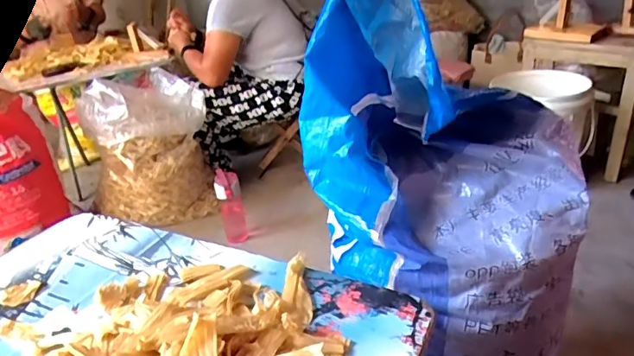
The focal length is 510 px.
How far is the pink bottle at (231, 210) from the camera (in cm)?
152.4
